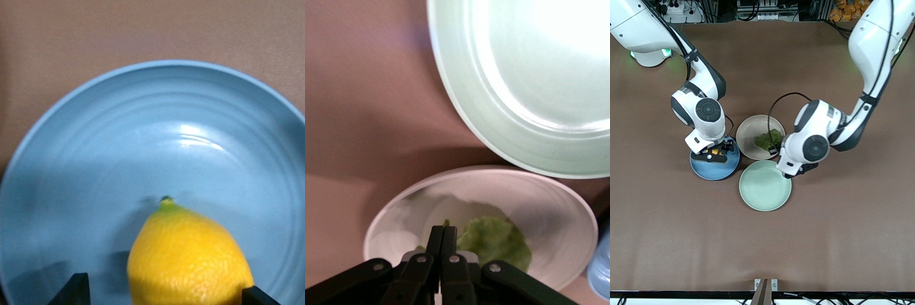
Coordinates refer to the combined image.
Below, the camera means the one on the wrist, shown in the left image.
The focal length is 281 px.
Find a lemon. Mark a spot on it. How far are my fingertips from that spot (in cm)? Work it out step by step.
Where the fingertips would meet: pixel (169, 276), depth: about 16.4 cm
Lemon: pixel (191, 278), depth: about 12.7 cm
Forward = object depth - fingertip depth = 12.7 - 16.4 = -3.7 cm
Right of the fingertips: about 1.2 cm
Down from the fingertips: about -1.2 cm
Straight-line distance = sqrt(forward^2 + right^2 + down^2) = sqrt((-3.7)^2 + 1.2^2 + (-1.2)^2) = 4.1 cm
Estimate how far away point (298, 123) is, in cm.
16.8
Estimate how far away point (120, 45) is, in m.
0.160
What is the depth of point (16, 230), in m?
0.153
